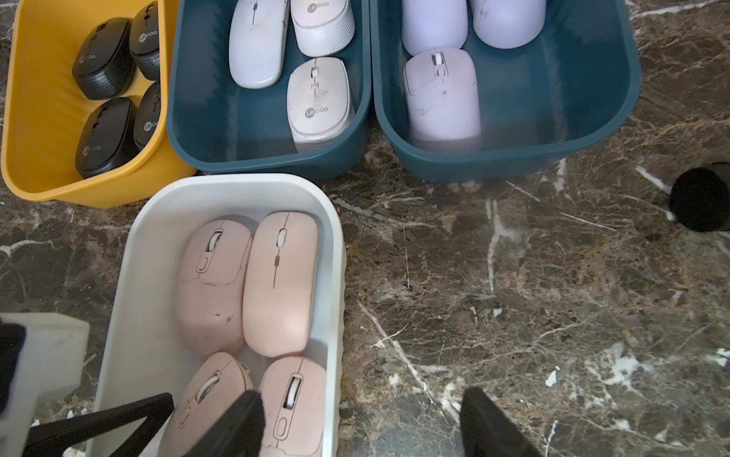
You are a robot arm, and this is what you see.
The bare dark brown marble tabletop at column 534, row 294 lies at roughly 22.6cm from the camera.
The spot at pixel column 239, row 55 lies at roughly 28.9cm from the camera.
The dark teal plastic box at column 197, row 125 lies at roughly 25.8cm from the camera.
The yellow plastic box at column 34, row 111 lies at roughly 28.1cm from the camera.
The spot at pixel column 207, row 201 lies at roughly 24.3cm from the camera.
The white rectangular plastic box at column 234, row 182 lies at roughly 21.9cm from the camera.
